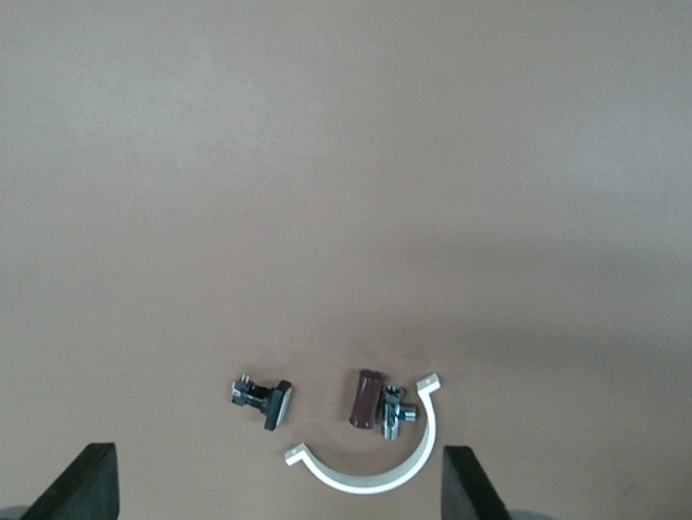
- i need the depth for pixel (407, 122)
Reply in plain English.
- The depth of pixel (407, 122) is 58.7 cm.
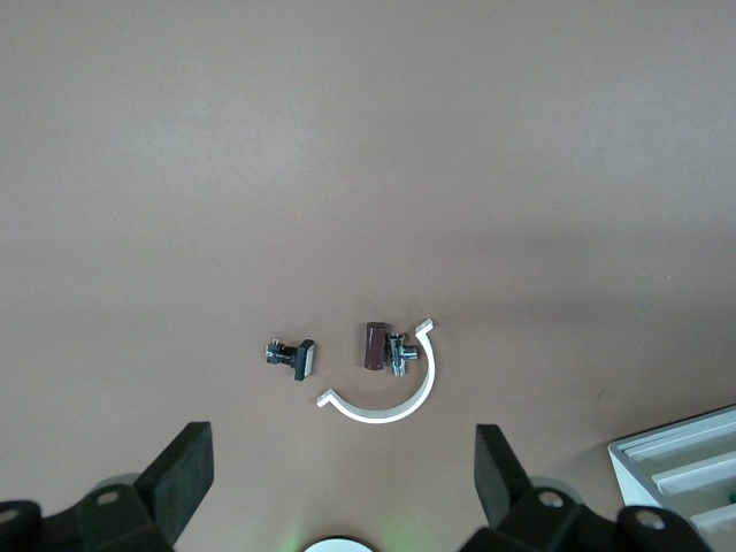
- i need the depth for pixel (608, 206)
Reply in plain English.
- The depth of pixel (608, 206) is 57.6 cm.
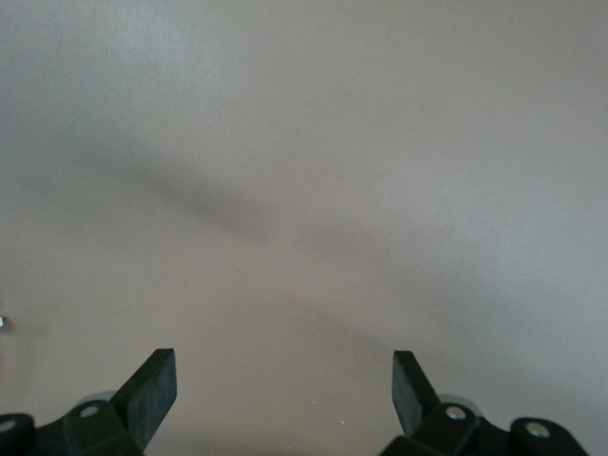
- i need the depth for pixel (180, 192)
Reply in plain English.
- The depth of pixel (180, 192) is 30.7 cm.
